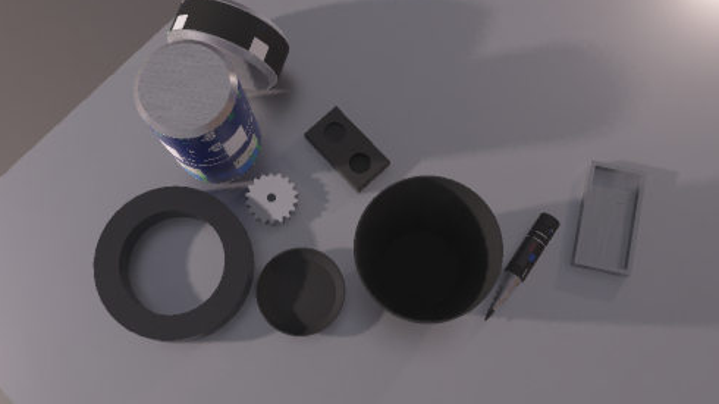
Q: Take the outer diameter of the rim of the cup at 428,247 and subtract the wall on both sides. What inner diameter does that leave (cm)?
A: 9.2 cm
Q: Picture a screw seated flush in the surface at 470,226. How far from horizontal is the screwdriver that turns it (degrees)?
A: 11°
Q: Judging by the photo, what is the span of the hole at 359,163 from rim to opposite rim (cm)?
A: 1.7 cm
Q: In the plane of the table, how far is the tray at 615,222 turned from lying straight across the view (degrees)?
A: 77°
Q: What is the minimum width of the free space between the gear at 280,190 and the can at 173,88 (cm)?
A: 1.0 cm
